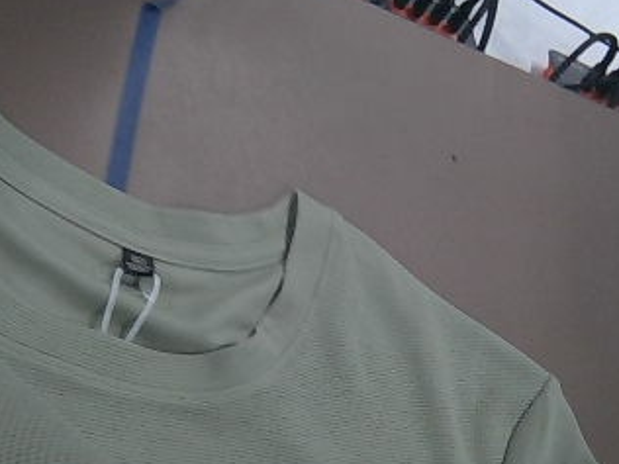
**Question:** depth from camera for the spot at (40, 36)
Give it in mm. Just the number.
**Answer:** 419

**Question:** Estimate the depth separation of the spot at (304, 75) relative to the spot at (106, 210). Give it in mm. Just the number.
**Answer:** 86

**Question:** Let me know the depth of the spot at (255, 106). Give it in mm. Just the number.
**Answer:** 466

**Question:** Do you think the spot at (12, 177) or the spot at (275, 124) is closer to the camera?
**Answer:** spot at (12, 177)

**Question:** Depth to the spot at (279, 118), please. Give it in mm. Just the number.
**Answer:** 471

